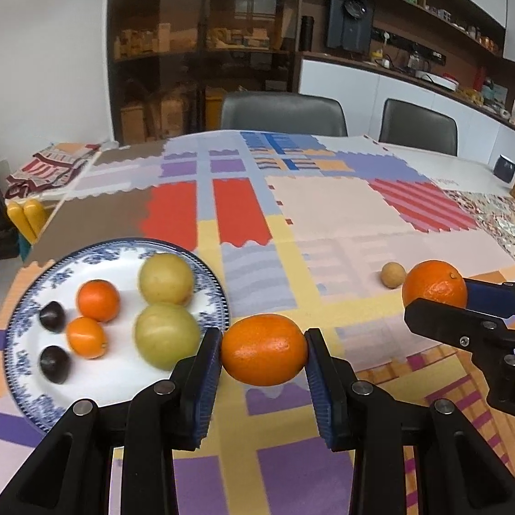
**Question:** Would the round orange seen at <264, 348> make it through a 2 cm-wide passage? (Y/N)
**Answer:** N

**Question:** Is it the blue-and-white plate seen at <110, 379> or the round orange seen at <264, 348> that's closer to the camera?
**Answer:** The round orange

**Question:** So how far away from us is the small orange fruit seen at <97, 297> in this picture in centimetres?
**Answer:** 19.7 cm

